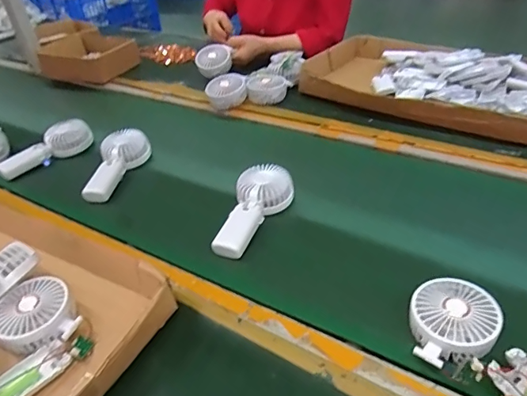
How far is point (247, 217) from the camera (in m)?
0.641
